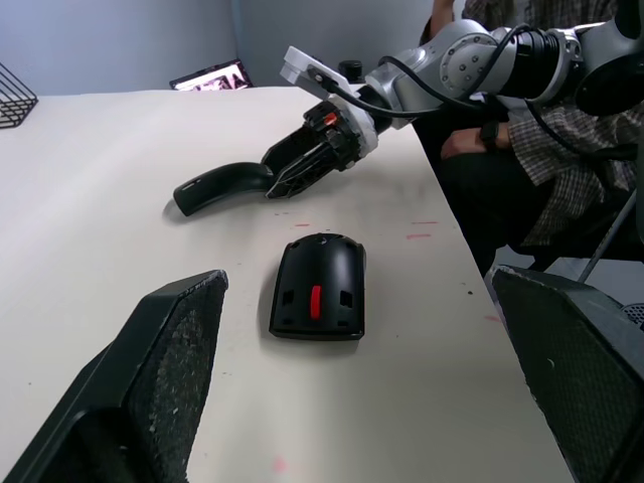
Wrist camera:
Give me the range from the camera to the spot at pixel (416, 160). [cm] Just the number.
44.1

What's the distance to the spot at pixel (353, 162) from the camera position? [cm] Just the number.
38.2

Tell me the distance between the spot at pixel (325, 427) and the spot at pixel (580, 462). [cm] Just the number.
14.7

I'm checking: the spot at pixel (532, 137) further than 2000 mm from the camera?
No.

